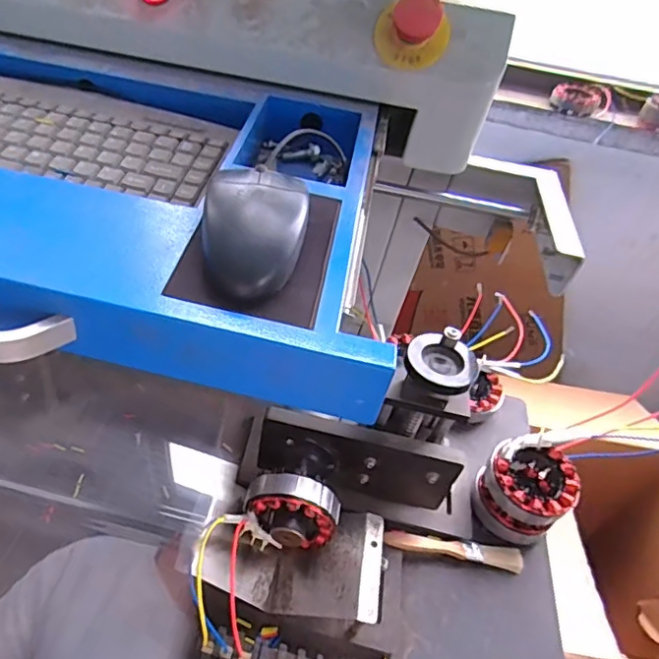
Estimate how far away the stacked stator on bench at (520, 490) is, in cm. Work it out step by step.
Opposite edges: (480, 524), (563, 453)
Physical span ≈ 11.7 cm
Apparent span = sqrt((563 - 480)^2 + (524 - 453)^2) = 109 px
Focal length ≈ 550 px
Depth = focal length * physical span / apparent span = 550 * 11.7 / 109 = 59.0 cm
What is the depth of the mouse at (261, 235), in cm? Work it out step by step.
Opposite edges: (254, 167), (254, 303)
Physical span ≈ 7.6 cm
Apparent span = 303 - 167 = 136 px
Depth = focal length * physical span / apparent span = 550 * 7.6 / 136 = 30.7 cm
